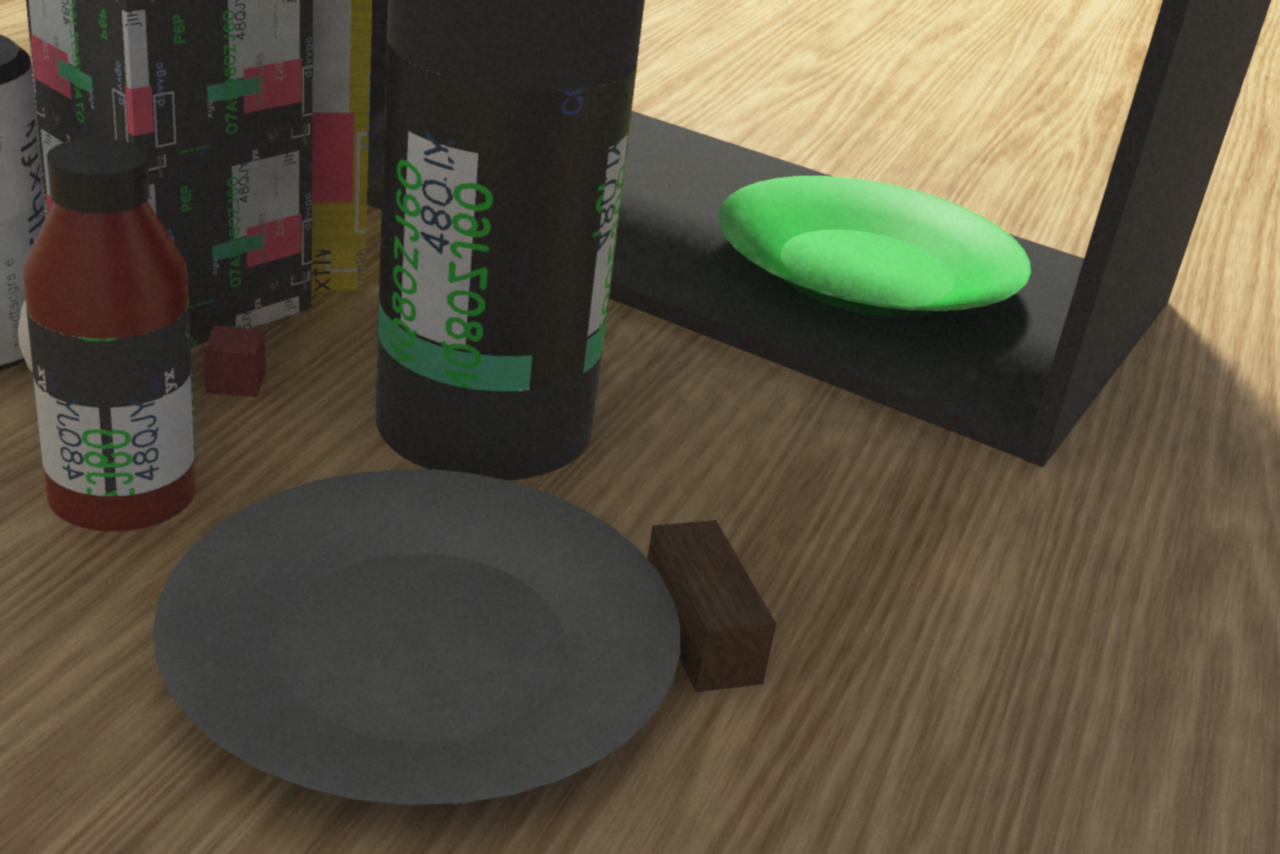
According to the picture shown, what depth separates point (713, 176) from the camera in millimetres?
836

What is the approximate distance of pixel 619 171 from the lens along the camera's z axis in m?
0.53

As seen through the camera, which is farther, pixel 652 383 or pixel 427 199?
pixel 652 383

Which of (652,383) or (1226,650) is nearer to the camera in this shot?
(1226,650)

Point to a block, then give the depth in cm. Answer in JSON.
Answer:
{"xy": [234, 361], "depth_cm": 58.6}

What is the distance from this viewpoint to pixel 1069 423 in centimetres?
64.1

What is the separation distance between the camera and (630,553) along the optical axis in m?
0.51

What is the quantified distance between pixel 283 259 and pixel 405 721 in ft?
0.88

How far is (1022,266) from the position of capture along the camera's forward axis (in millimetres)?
730

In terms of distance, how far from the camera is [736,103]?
97.6cm

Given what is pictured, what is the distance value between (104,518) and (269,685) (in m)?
0.11

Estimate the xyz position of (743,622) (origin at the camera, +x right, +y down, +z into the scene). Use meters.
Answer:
(0.033, 0.062, 0.469)

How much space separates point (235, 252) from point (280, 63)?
8.1 cm

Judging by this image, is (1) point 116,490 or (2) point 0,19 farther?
(2) point 0,19

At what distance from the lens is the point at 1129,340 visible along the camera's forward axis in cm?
70.9

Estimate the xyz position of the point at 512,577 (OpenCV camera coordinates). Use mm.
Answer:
(-44, 52, 509)

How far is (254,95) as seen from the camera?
1.938ft

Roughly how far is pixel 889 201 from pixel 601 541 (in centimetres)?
35.4
